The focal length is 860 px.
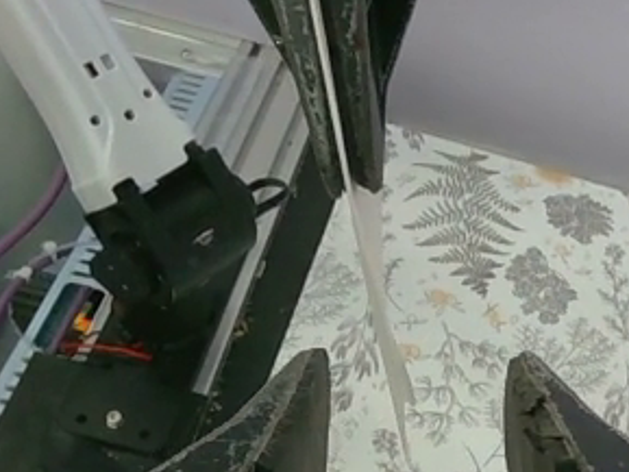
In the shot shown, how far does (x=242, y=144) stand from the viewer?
0.725m

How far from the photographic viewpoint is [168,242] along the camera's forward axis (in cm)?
48.4

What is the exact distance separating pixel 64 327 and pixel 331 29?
1.531 ft

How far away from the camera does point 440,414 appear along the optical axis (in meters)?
0.578

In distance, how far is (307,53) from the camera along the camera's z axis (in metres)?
0.177

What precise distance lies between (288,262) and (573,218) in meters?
0.248

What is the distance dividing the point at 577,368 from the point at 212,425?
267mm

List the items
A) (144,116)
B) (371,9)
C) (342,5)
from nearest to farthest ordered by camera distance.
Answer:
1. (342,5)
2. (371,9)
3. (144,116)

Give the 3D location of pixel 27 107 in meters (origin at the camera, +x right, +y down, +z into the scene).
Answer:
(-0.228, -0.102, 0.725)

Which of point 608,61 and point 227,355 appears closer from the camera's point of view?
point 227,355

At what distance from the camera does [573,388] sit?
601 mm

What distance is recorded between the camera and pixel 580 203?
2.368ft

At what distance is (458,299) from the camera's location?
644 mm

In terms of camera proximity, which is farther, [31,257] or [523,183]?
[523,183]

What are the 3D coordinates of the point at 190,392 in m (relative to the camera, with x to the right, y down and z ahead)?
(-0.080, 0.103, 0.570)

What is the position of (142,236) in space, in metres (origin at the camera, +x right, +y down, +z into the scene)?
(-0.091, 0.000, 0.478)

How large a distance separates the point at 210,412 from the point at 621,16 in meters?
0.452

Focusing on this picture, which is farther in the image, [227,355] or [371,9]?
[227,355]

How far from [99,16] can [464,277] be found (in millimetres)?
329

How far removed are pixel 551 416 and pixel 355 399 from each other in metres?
0.484

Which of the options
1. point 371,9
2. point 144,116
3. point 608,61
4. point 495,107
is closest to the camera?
point 371,9

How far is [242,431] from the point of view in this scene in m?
0.107

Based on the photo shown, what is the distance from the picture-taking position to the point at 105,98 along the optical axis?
473 mm
